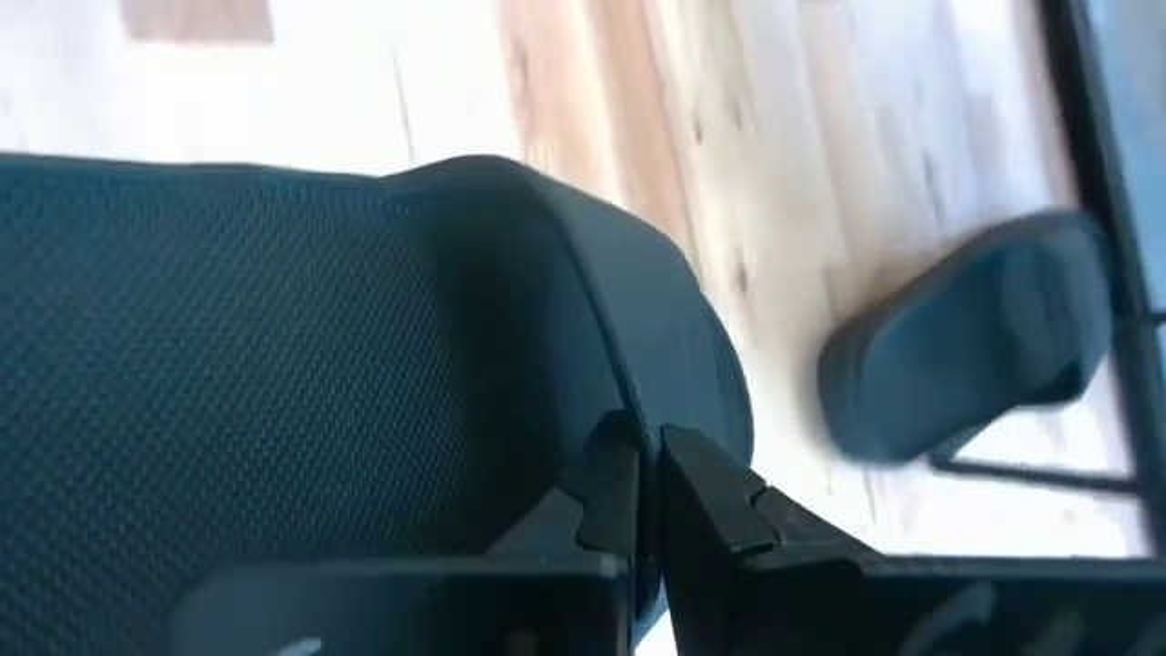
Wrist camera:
Before I pick it up, is the black slide seen at [981, 343] wider than 0.063 metres?
Answer: yes
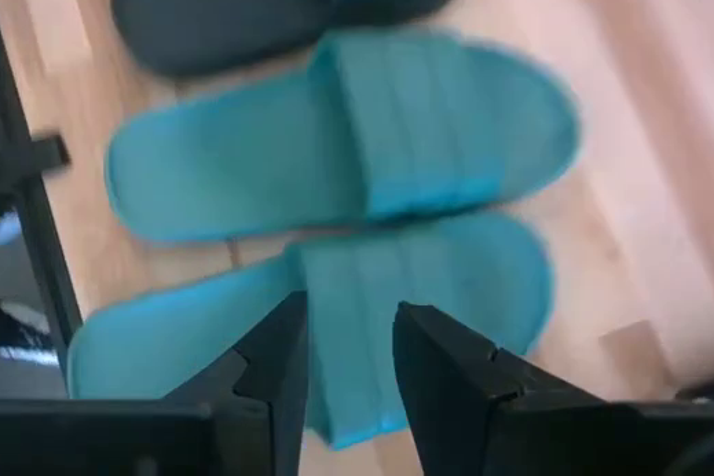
Before I pick it up, is the teal slide seen at [421, 125] wider than 0.066 metres?
Answer: yes
